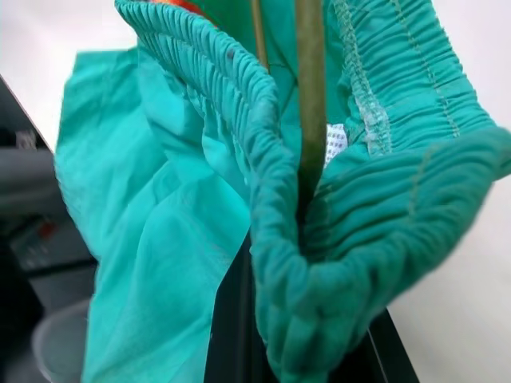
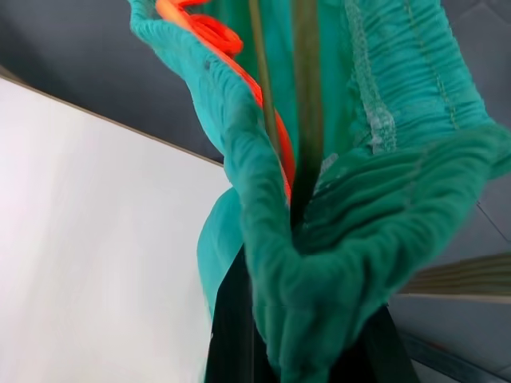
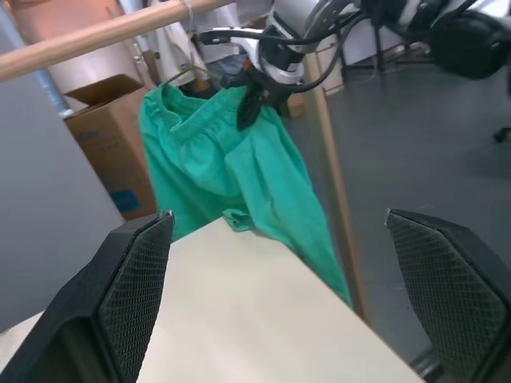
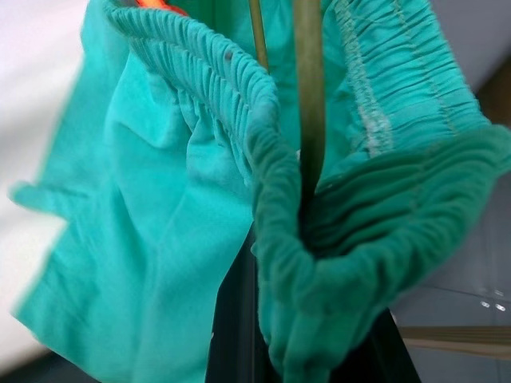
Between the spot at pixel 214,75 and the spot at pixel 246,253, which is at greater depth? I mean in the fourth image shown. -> spot at pixel 214,75
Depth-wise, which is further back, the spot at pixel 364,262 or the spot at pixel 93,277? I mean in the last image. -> spot at pixel 93,277
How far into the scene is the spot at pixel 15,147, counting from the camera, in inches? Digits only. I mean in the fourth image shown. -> 10.7
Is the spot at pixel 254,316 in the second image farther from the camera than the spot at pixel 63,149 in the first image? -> No
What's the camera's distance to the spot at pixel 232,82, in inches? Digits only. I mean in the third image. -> 16.3
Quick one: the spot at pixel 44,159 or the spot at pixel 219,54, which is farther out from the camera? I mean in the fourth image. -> spot at pixel 44,159
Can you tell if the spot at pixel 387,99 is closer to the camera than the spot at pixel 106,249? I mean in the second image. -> Yes
